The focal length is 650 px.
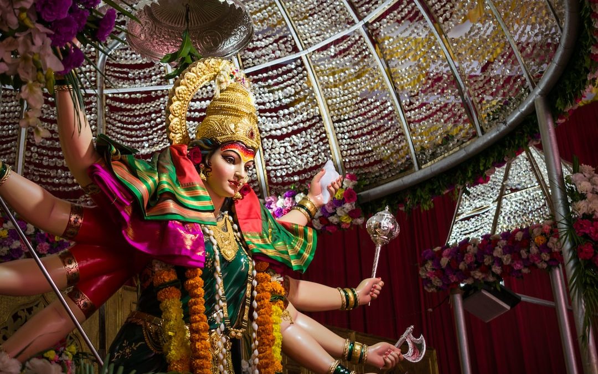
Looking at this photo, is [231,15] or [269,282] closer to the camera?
[269,282]

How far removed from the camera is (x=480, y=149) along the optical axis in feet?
13.3

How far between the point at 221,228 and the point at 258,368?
2.18 feet

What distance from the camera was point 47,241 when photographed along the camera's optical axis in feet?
14.5

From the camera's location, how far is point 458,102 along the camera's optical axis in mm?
4207

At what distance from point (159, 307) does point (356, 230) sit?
11.6ft

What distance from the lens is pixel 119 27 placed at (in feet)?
6.80

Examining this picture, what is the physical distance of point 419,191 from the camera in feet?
14.5

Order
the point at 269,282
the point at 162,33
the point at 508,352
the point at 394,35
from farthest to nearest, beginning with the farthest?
the point at 508,352 > the point at 394,35 > the point at 162,33 > the point at 269,282

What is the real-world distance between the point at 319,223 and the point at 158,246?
222 centimetres

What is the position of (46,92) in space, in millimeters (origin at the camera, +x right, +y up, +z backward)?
(-1772, 662, -4535)

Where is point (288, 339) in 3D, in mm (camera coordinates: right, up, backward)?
(-50, -706, -2994)

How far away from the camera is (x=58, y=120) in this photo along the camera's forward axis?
96.3 inches

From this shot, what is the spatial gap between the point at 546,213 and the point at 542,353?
1.82 metres

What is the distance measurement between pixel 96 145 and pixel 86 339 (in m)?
0.96

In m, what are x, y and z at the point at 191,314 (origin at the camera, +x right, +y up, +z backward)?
(-0.45, -0.53, -2.68)

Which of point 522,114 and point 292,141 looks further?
point 292,141

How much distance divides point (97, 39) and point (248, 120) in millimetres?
1123

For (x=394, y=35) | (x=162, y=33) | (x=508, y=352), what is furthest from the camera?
(x=508, y=352)

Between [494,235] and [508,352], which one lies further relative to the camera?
[508,352]

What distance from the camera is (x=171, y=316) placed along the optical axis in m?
2.65

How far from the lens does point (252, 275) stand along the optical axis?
2988 mm

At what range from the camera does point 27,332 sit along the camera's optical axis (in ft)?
8.06
